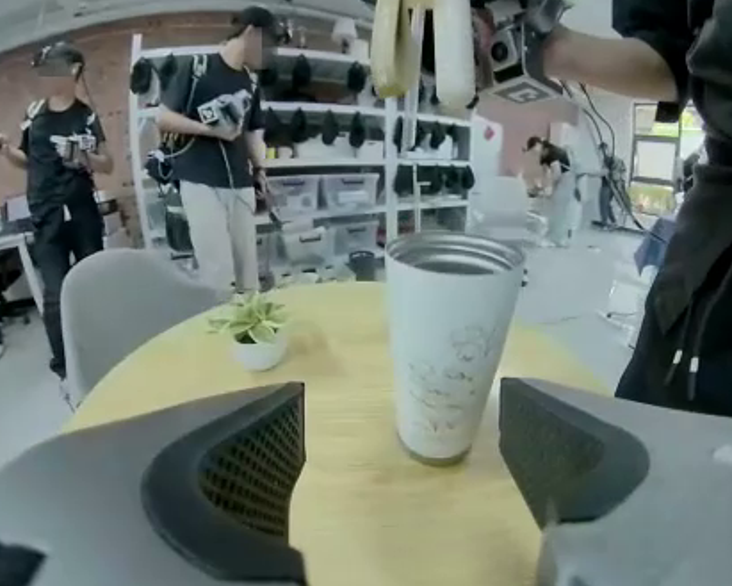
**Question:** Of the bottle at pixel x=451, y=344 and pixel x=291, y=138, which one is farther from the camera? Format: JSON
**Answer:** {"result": "pixel x=291, y=138"}

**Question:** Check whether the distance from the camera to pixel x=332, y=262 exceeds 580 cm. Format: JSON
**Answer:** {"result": false}

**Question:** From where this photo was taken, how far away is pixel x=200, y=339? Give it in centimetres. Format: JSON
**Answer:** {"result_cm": 39}

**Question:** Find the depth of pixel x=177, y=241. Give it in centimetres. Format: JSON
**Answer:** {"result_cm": 181}

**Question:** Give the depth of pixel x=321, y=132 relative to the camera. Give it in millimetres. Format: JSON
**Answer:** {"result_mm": 1903}

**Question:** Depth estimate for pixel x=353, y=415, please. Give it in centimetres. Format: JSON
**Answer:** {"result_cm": 27}

